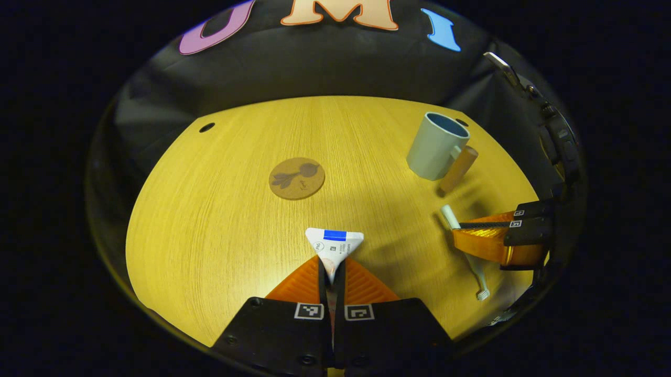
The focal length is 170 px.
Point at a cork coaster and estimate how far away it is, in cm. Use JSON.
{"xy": [297, 178], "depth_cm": 21.3}
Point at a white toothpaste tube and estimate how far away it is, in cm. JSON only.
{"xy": [333, 244], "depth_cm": 13.0}
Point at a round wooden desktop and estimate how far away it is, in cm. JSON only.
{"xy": [220, 220], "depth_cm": 17.4}
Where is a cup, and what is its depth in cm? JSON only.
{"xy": [435, 146], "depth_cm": 17.3}
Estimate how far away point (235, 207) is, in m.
0.187
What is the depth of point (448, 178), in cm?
16.8
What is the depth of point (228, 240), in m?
0.157
